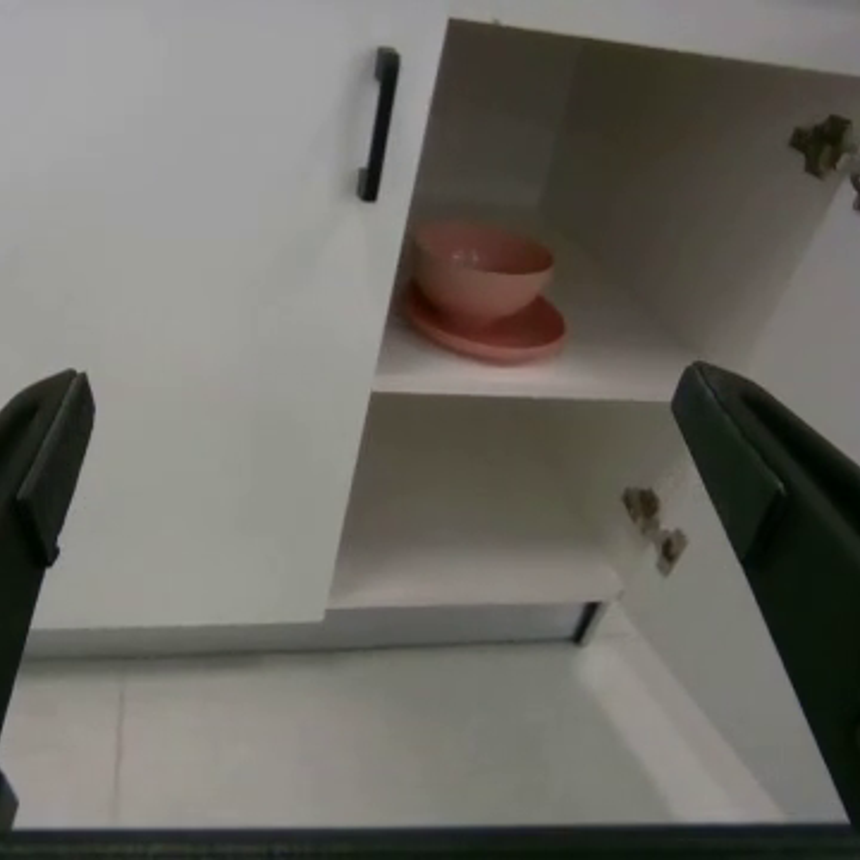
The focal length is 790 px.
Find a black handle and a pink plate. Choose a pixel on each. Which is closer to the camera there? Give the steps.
Black handle: at (369, 182), depth ≈ 53.9 cm
Pink plate: at (517, 338), depth ≈ 73.7 cm
Depths: 53.9 < 73.7
Closer: black handle
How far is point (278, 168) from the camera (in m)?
0.541
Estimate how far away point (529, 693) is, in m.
0.907
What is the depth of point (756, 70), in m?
0.718
